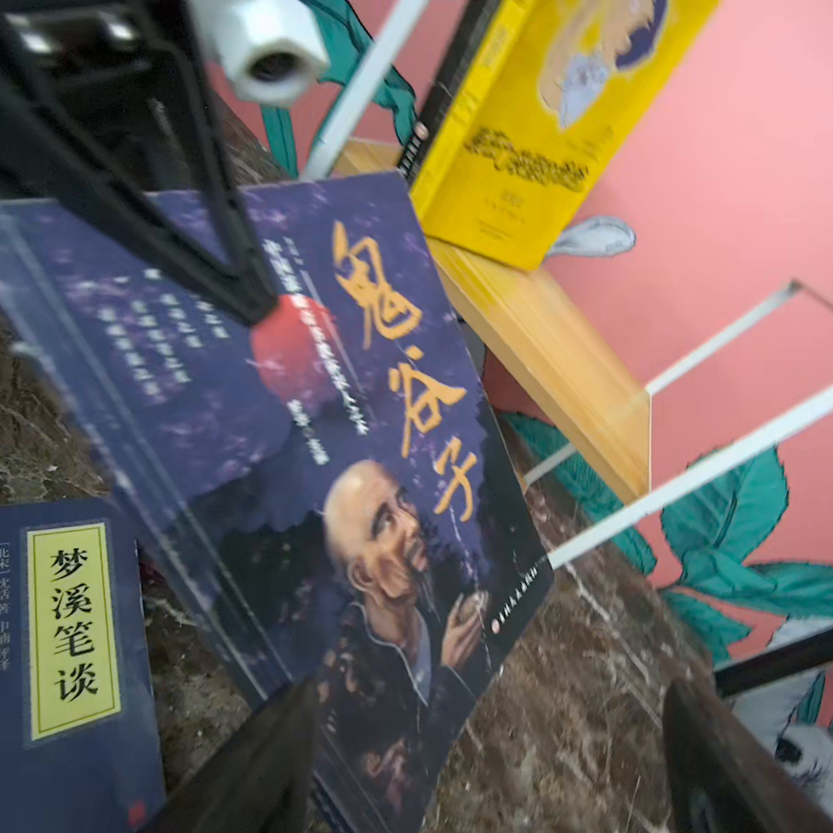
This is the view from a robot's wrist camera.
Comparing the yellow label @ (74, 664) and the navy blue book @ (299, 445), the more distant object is the yellow label.
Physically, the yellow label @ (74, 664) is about 0.09 metres in length.
